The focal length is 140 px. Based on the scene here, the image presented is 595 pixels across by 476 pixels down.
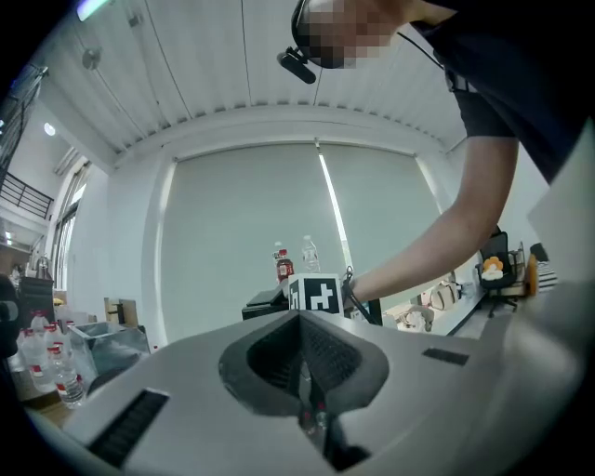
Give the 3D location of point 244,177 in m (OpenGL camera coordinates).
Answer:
(-0.519, 0.669, -1.330)

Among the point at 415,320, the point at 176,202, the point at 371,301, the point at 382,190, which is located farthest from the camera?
the point at 382,190

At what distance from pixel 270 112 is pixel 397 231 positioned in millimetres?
1943

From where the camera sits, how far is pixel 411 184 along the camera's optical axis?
1.612 m

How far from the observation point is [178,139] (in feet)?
3.714

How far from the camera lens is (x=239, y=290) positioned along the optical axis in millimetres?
1060

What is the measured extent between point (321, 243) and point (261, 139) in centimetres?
133.9

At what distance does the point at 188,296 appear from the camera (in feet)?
3.245

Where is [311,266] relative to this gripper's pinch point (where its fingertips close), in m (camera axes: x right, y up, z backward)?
(0.068, -0.054, -0.496)

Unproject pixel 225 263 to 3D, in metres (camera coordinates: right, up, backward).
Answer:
(-0.576, -0.181, -1.101)

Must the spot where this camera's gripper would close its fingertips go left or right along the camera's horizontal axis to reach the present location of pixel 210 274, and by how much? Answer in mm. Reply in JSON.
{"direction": "left", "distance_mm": 709}

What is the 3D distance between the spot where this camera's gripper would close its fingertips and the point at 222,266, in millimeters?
1164

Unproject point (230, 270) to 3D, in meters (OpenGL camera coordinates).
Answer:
(-0.531, -0.232, -1.092)

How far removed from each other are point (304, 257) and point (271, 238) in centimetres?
62.9

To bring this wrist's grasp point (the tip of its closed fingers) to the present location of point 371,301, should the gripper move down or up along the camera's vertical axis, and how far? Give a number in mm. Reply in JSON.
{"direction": "down", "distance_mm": 128}

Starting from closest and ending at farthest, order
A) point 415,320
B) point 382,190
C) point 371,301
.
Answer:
point 371,301 < point 415,320 < point 382,190

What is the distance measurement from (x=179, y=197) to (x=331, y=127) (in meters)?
1.918

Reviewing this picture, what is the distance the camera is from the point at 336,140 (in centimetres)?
152.8

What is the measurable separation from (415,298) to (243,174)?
231.3 cm

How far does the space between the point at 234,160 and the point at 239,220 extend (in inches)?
30.08

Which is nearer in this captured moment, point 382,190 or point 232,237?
point 232,237

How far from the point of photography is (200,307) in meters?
0.982

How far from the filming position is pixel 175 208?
1168mm

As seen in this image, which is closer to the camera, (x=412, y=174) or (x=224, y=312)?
(x=224, y=312)

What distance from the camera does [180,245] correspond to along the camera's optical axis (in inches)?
42.82

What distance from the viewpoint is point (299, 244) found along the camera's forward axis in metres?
1.210

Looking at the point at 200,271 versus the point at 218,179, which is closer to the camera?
the point at 200,271
